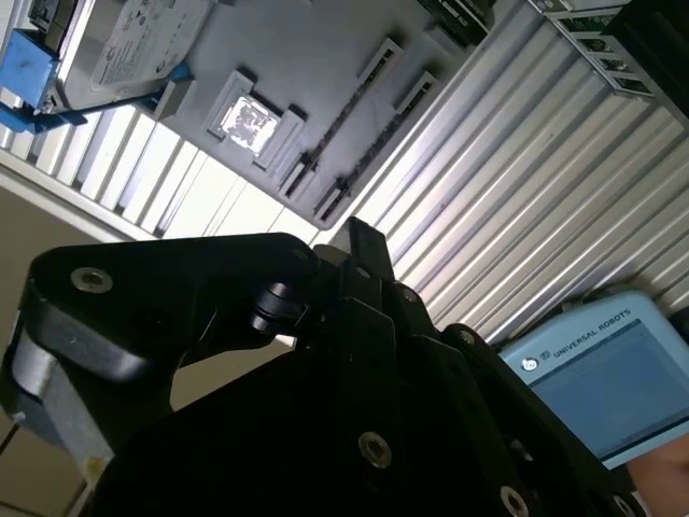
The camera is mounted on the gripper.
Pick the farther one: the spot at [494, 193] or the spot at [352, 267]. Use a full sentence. Between the spot at [494, 193] and the spot at [352, 267], the object deeper in the scene is the spot at [494, 193].
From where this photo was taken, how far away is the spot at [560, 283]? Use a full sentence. From the lens, the spot at [560, 283] is about 41.8 cm away.
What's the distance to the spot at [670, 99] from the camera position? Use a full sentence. The range from the camera to the spot at [670, 99] is 21.0 cm.
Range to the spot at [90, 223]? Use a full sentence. From the viewpoint of this photo, the spot at [90, 223] is 39.7 cm away.
